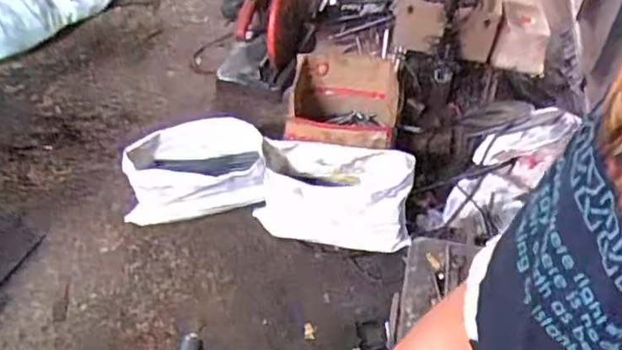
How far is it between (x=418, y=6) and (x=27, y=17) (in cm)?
166.9

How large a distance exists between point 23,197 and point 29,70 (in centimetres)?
86.8

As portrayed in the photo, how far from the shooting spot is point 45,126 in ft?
7.32

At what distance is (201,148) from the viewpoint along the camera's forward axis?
181.1 cm

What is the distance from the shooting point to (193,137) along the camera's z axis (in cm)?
175.9

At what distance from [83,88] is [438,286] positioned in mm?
1810

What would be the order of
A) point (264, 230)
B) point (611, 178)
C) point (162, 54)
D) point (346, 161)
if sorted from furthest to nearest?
point (162, 54) → point (264, 230) → point (346, 161) → point (611, 178)

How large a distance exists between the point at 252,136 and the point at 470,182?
0.66 metres

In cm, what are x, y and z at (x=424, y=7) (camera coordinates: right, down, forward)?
(41.5, -61.4, 218.5)

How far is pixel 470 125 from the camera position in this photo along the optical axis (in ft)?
6.58

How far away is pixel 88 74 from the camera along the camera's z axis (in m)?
2.50

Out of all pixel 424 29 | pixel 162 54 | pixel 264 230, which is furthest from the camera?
pixel 162 54

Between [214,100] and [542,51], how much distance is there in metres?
1.31

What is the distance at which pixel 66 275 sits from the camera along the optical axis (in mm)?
1674

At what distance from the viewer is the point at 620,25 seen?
1.98 metres

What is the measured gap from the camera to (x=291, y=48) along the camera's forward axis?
7.321 ft

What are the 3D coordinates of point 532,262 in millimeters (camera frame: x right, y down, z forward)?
(109, 43, 289)

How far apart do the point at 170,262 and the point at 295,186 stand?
458mm

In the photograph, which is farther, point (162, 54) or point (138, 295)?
point (162, 54)

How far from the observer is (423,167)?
6.274 ft

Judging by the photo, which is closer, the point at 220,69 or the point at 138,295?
the point at 138,295

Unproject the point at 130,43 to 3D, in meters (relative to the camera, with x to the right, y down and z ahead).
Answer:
(-0.805, -0.583, 2.705)

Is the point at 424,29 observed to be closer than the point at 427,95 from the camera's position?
No
